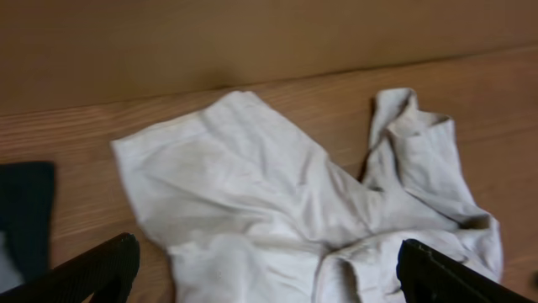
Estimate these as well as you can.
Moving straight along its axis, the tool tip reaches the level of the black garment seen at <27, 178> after 20 cm.
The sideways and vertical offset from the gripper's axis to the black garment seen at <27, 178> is 28 cm left and 9 cm down.
